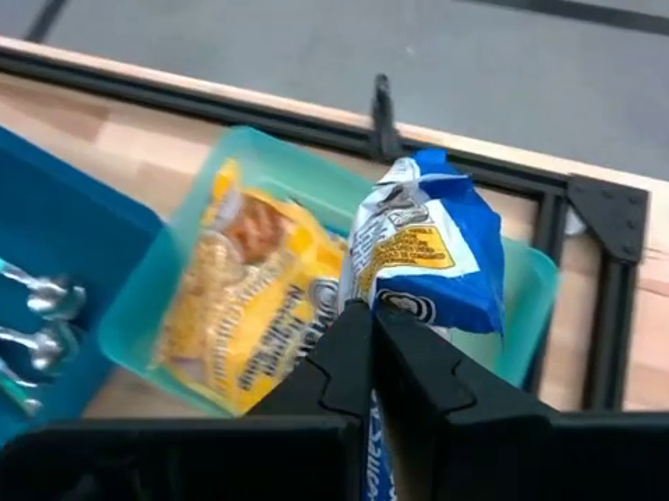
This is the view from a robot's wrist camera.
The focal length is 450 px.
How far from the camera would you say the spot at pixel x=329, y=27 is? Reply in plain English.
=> 150.9 centimeters from the camera.
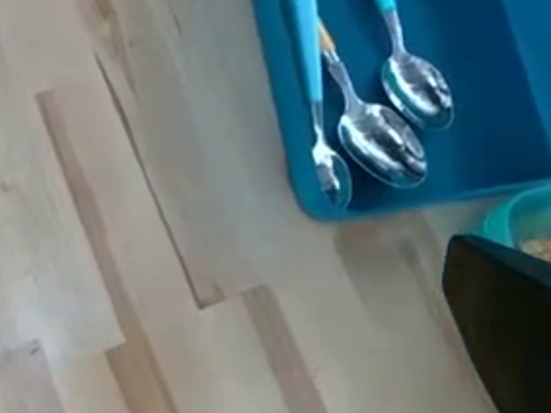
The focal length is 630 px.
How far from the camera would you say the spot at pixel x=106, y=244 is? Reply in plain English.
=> 35.5 centimeters from the camera.
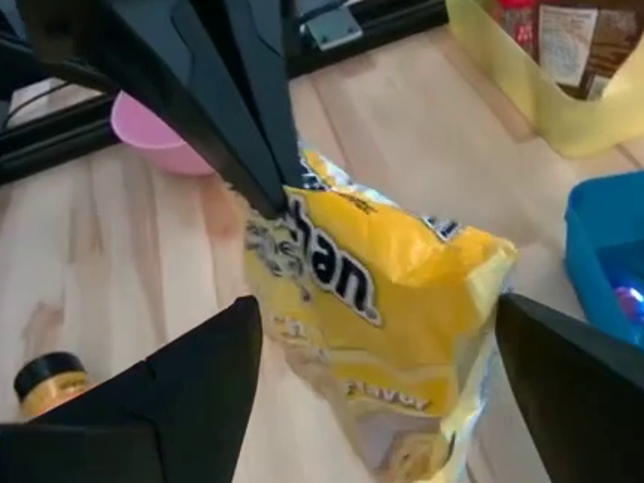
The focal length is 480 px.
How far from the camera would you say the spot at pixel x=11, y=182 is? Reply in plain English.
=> 55.1 centimeters from the camera.
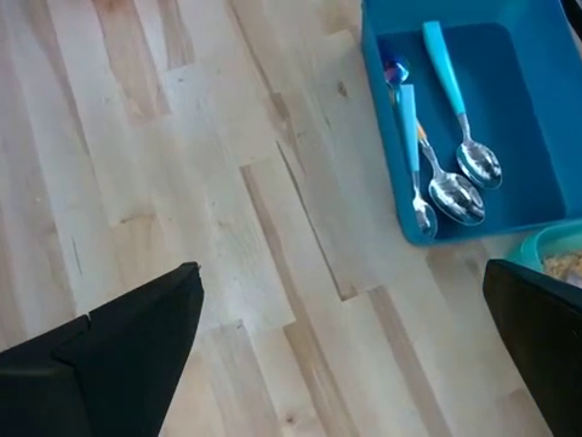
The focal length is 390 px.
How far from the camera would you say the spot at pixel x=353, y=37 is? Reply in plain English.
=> 42.3 centimeters from the camera.
